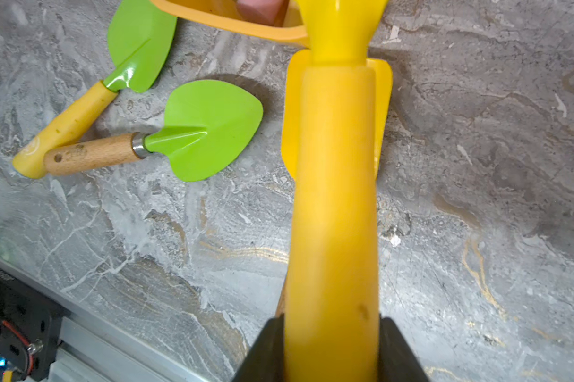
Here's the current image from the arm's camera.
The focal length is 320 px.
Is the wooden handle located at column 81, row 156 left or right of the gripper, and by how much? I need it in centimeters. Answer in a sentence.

The side offset from the fingertips to the wooden handle located at column 81, row 156 works out to 20.4 centimeters to the left.

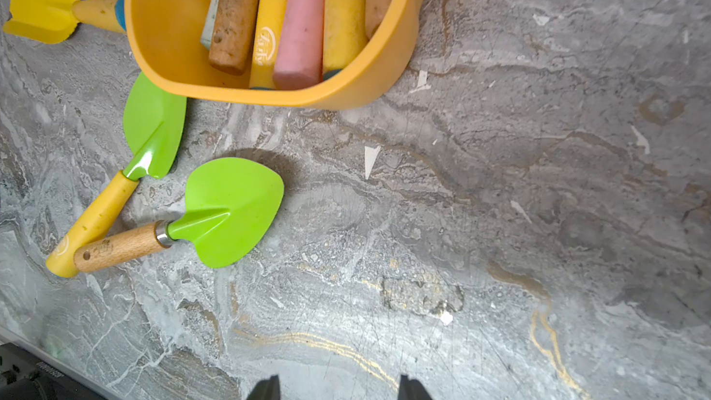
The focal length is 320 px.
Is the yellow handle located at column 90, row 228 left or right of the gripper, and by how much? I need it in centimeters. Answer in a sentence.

The side offset from the fingertips to the yellow handle located at column 90, row 228 works out to 21.1 centimeters to the left.

